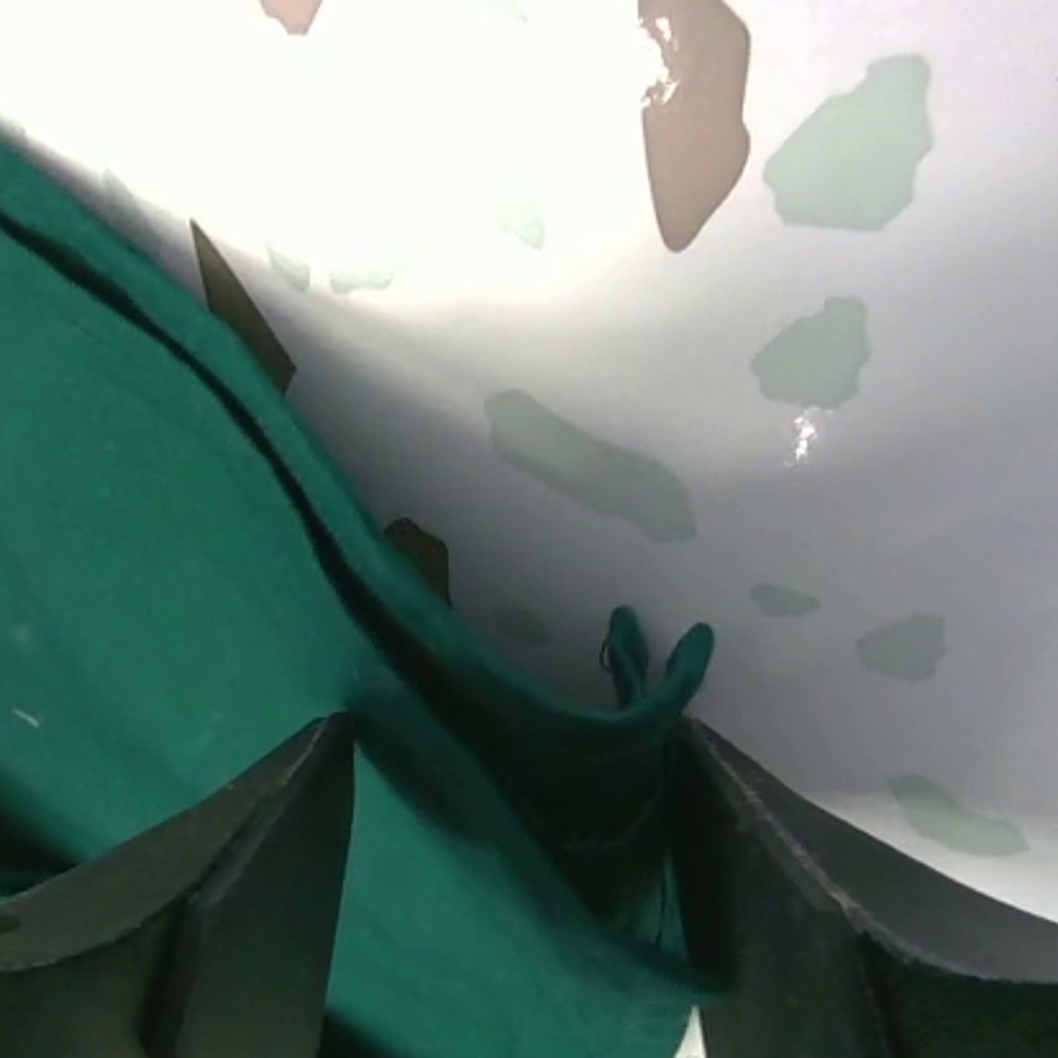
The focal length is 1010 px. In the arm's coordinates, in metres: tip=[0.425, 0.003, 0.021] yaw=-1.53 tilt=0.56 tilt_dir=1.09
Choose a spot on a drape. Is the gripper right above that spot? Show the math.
Drape: at (626, 733)
Spot straight below the gripper: (517, 730)
Offset right in the picture ≈ 0.015 m
Offset up in the picture ≈ 0.004 m
Picture right, in the arm's axes = (cos(yaw), sin(yaw)) = (cos(-1.53), sin(-1.53)) = (0.041, -0.999)
Picture up, in the arm's axes = (-sin(yaw), cos(yaw)) = (0.999, 0.041)
Move = offset right × picture right + offset up × picture up = 0.015 × (0.041, -0.999) + 0.004 × (0.999, 0.041) = (0.005, -0.015) m
Goal = tip + move = (0.425, 0.003) + (0.005, -0.015) = (0.430, -0.012) m
Length of the move = √(0.005² + (-0.015)²) = 0.016 m
Lined up (within 0.02 m)? 0.016 < 0.02, so yes
